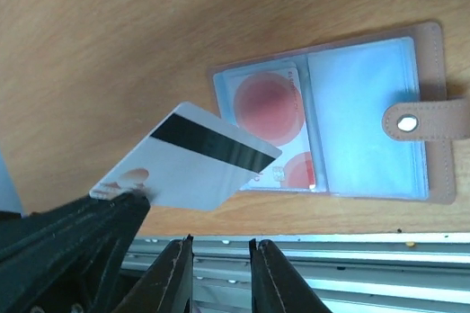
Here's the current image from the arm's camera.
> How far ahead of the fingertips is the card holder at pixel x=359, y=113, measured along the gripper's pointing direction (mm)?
126 mm in the pointing direction.
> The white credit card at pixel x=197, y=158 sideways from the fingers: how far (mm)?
About 10 mm to the left.
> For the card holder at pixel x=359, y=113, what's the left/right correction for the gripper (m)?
About 0.082 m to the right.
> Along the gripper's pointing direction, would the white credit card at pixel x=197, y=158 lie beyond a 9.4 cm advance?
nope
